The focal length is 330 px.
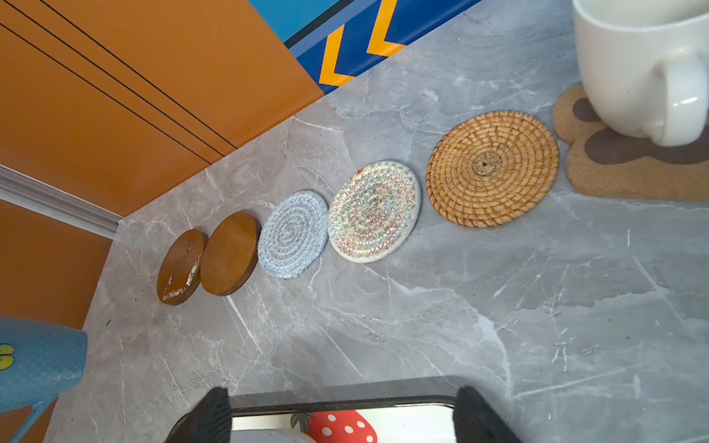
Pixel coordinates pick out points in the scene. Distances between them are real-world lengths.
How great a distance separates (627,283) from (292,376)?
274mm

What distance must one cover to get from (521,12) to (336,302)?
33.4 centimetres

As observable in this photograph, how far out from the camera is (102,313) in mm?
592

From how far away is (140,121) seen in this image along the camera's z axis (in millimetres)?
537

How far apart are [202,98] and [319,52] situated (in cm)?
20.1

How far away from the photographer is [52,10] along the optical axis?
0.389m

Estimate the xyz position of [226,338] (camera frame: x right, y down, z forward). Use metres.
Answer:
(-0.153, 0.130, 0.388)

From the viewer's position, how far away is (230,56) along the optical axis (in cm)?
45.0

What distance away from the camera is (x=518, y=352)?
225 mm

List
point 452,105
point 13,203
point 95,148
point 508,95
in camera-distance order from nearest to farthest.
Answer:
point 508,95 → point 452,105 → point 95,148 → point 13,203

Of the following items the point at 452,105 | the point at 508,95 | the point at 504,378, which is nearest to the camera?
the point at 504,378

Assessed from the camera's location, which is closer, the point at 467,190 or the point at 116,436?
the point at 467,190

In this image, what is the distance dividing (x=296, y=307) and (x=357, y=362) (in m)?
0.095

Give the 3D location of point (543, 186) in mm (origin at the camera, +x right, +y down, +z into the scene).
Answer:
(144, -26, 254)

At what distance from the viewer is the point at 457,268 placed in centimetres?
27.0

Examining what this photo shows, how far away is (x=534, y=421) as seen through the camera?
0.207 metres

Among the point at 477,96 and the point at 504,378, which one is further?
the point at 477,96

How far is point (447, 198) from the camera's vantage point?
0.294 meters

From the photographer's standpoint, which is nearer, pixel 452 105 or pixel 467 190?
pixel 467 190

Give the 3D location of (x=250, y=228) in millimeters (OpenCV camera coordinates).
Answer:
(-137, 8, 427)

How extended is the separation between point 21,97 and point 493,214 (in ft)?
2.231

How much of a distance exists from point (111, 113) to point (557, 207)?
24.75 inches

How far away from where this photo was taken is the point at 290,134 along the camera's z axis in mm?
483
